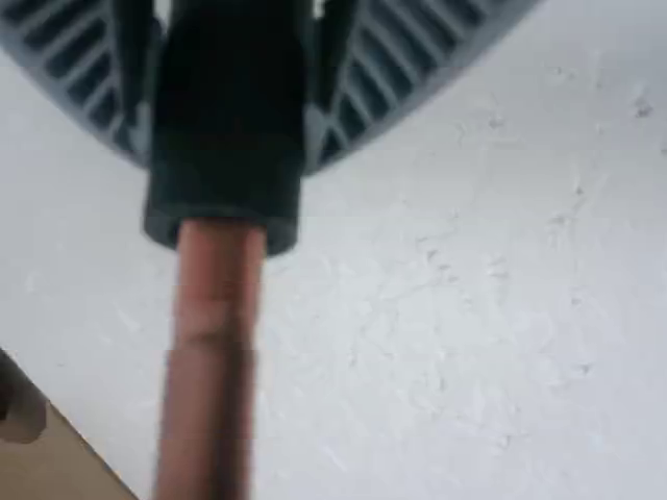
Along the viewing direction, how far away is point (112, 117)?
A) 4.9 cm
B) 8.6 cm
B
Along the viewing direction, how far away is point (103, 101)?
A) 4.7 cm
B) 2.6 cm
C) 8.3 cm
C
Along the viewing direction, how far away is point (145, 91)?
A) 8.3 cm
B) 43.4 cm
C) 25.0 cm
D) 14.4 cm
A
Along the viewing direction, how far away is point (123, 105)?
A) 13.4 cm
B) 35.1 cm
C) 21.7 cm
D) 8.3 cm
D
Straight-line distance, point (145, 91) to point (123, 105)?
0.5 cm
